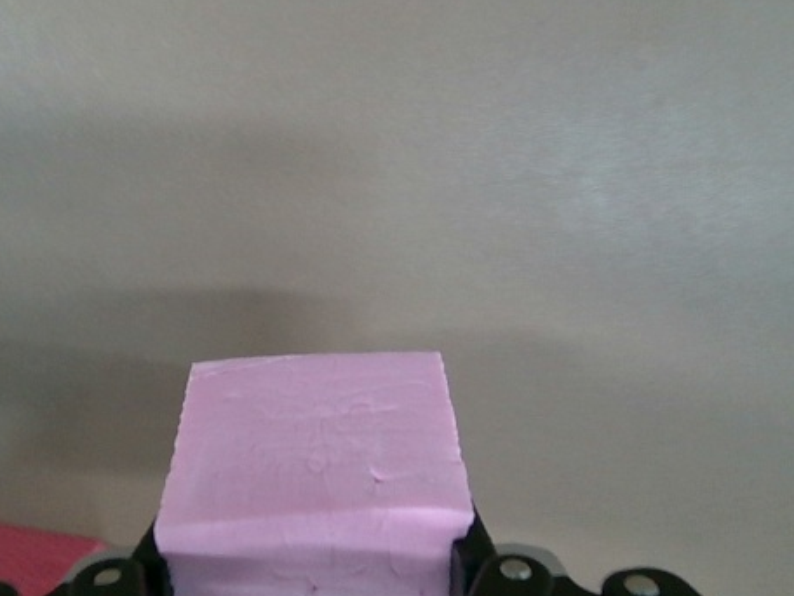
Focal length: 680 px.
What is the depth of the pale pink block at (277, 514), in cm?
13.0
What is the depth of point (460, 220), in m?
0.255
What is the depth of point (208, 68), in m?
0.246
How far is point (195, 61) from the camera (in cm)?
24.6
